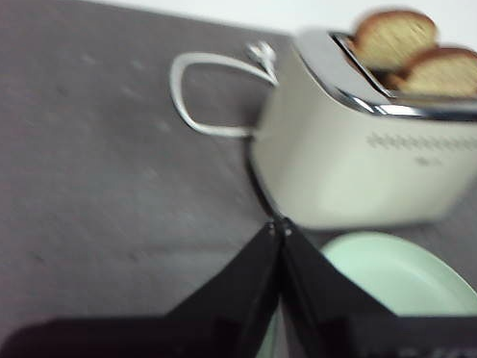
A caption banner slides in from one edge of the photo. From which edge, top or bottom, must it come to cover the bread @ <389, 37> before the toaster @ <350, 152>?
[a] top [b] bottom

a

I want a half-size crop that excludes the bread @ <389, 37>. Which half do I discard, left or right?
[a] left [b] right

b

Gust hitting the toaster @ <350, 152> on its centre-facing side: would it move right or left in the photo?
[a] right [b] left

a

